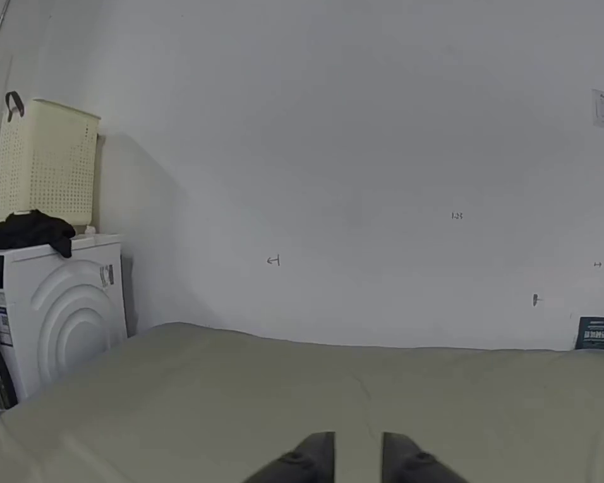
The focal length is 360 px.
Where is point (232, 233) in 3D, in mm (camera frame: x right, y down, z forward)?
(-259, -31, 1325)

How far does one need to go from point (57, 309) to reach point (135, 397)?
44.6cm

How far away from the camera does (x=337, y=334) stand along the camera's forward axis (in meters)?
1.256

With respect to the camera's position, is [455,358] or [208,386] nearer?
[208,386]

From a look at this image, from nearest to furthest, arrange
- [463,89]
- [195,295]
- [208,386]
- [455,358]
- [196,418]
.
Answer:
[196,418] → [208,386] → [455,358] → [463,89] → [195,295]

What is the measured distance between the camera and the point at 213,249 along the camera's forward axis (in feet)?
4.400

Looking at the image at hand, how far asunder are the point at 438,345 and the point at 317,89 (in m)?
1.031

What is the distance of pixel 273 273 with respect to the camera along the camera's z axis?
129.7cm

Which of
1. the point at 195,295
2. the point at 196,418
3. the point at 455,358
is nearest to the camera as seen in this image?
the point at 196,418

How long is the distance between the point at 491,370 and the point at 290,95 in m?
1.152

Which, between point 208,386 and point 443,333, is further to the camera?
point 443,333

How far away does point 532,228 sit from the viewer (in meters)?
1.110

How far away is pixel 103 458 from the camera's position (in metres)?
0.503

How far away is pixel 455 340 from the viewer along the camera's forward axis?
1.174 meters

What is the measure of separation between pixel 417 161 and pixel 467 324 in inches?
24.10

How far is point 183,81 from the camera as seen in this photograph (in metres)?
1.342

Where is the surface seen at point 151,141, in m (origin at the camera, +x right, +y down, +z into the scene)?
(-0.620, -0.416, 1.381)

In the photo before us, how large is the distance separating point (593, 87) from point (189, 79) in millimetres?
1608

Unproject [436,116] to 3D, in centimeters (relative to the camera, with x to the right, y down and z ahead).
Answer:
(45.8, -45.6, 116.5)

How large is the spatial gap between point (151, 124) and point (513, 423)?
1.589 m

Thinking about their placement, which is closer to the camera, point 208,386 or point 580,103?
point 208,386

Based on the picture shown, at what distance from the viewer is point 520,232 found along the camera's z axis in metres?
1.120

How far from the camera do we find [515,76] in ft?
3.598
